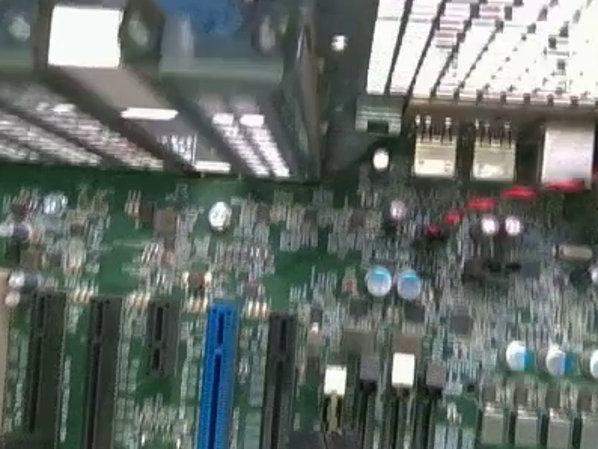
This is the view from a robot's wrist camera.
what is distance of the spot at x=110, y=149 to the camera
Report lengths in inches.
around 6.7 in

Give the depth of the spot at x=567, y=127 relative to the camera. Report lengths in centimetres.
around 17.0 cm

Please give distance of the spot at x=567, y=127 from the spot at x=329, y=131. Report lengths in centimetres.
around 7.0 cm

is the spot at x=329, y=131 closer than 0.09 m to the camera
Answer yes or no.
no

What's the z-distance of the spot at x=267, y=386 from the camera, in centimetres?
around 19.1 cm

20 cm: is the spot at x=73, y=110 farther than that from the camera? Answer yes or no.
no

